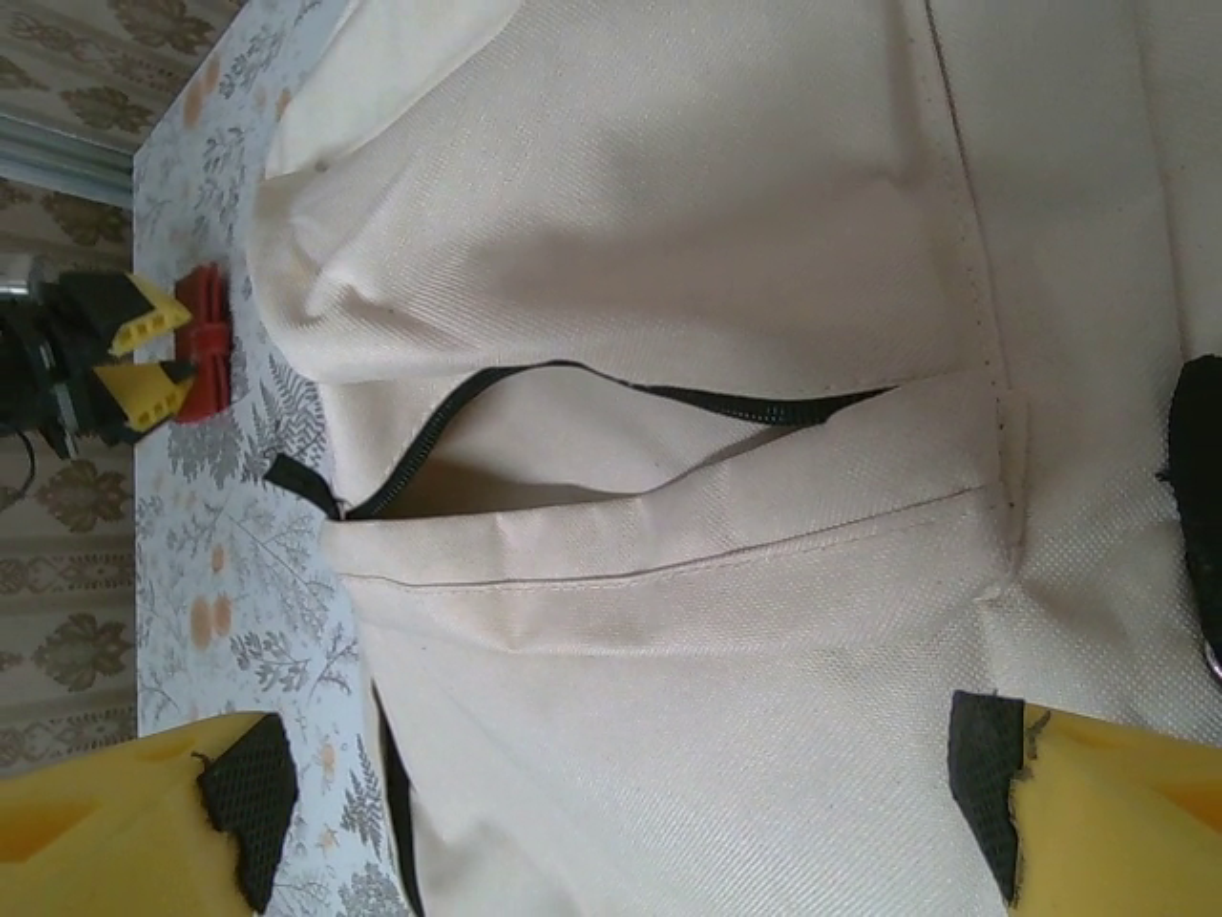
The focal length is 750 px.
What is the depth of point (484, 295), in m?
0.159
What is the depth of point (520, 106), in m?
0.167
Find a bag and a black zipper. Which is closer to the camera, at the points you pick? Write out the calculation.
Bag: pixel (676, 616), depth ≈ 16.6 cm
Black zipper: pixel (770, 411), depth ≈ 14.5 cm
Comparison: 14.5 < 16.6
Answer: black zipper
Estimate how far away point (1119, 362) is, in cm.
12.7
